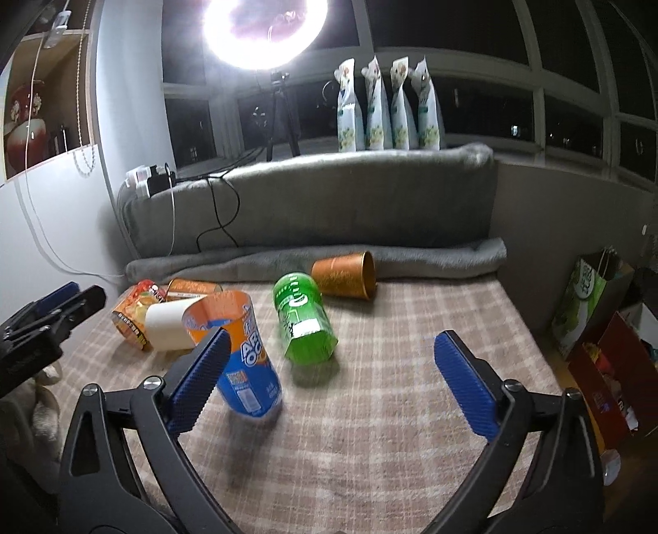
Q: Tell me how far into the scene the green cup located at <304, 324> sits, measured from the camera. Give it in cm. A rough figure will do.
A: ~26 centimeters.
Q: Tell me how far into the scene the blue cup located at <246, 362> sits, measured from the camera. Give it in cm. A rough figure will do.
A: ~18 centimeters.
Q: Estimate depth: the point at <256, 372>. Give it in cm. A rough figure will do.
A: ~19 centimeters.
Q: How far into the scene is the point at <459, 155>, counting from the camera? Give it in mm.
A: ~346 millimeters.
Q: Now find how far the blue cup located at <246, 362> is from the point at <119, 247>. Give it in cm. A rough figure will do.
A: ~61 centimeters.
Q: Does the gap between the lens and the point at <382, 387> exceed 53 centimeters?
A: No.
